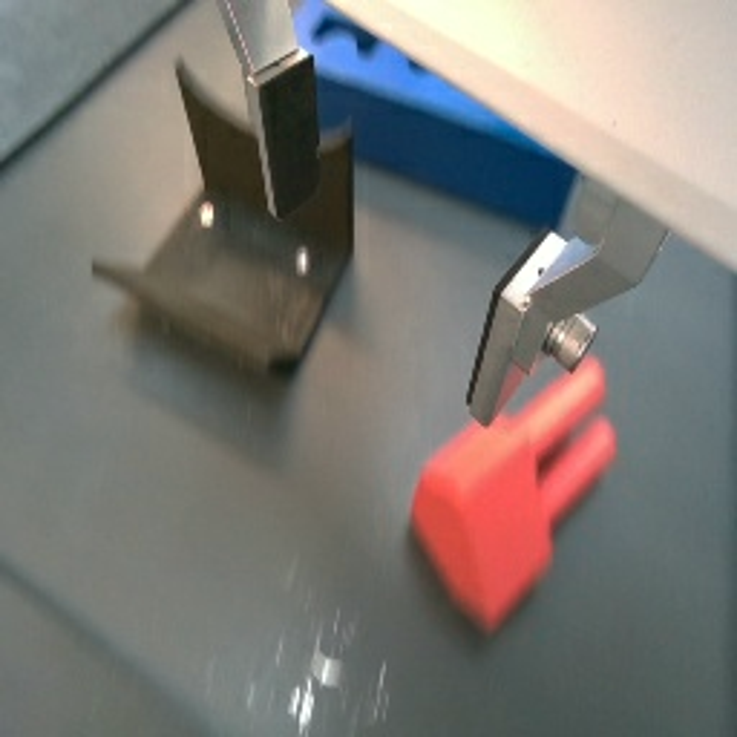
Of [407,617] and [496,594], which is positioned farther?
[407,617]

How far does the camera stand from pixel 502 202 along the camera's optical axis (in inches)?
12.63

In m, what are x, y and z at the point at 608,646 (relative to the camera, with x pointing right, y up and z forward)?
(0.118, -0.099, 0.211)

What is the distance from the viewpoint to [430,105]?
0.302 m

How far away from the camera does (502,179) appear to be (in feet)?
1.016

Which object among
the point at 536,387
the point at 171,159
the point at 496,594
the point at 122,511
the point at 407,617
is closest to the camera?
the point at 496,594

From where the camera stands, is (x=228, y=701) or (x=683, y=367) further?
(x=683, y=367)

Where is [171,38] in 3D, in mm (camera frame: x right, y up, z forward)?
(-181, 238, 427)

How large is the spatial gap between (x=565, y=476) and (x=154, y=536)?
0.687 feet

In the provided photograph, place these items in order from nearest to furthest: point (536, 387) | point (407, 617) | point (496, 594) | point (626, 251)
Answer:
point (626, 251), point (496, 594), point (407, 617), point (536, 387)

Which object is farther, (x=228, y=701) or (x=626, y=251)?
(x=228, y=701)

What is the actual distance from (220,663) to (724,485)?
0.895 ft

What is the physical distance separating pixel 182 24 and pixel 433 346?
14.36 inches

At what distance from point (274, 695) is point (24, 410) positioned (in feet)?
0.631

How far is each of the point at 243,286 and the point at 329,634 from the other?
6.60 inches

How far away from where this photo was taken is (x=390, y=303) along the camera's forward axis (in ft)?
0.967

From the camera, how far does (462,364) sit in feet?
0.905

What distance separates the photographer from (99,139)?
0.364 meters

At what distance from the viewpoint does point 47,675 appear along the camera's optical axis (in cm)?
18.4

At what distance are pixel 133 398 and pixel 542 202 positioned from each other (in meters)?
0.281

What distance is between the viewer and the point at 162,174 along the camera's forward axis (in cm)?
34.7

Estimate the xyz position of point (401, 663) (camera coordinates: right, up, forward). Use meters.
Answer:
(0.019, -0.103, 0.207)

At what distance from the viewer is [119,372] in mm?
271
